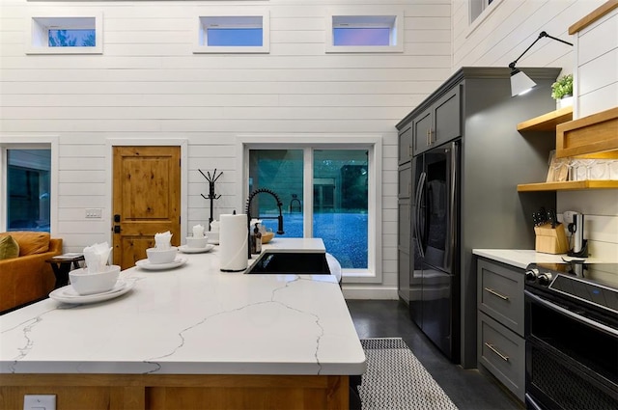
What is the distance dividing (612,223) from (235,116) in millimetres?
3900

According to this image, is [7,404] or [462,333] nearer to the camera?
[7,404]

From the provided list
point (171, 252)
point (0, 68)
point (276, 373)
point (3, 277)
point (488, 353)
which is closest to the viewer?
point (276, 373)

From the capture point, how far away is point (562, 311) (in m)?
1.52

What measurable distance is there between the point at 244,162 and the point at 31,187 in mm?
3052

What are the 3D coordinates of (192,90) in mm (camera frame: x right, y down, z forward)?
(-1571, -1551, 4176)

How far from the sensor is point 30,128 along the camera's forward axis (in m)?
4.19

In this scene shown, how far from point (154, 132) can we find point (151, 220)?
1.19 m

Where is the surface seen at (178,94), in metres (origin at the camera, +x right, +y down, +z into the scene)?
(-1.77, -1.50, 4.18)

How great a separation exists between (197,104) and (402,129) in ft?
8.97

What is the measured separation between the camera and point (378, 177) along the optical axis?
4145mm

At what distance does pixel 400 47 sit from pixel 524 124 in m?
2.39

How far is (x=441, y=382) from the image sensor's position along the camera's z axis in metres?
2.25

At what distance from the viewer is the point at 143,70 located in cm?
418

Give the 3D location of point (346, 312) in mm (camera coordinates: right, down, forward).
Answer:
(123, 353, 1020)

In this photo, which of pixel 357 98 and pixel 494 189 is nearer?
pixel 494 189

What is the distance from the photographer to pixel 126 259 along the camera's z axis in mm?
4160

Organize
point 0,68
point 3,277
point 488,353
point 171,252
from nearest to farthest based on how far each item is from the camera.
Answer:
point 171,252, point 488,353, point 3,277, point 0,68

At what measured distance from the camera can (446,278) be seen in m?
2.57

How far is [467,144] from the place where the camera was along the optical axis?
7.90ft

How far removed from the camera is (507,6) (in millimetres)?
3031

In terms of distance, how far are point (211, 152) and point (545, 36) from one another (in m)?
3.63

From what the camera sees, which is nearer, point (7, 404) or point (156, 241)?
point (7, 404)
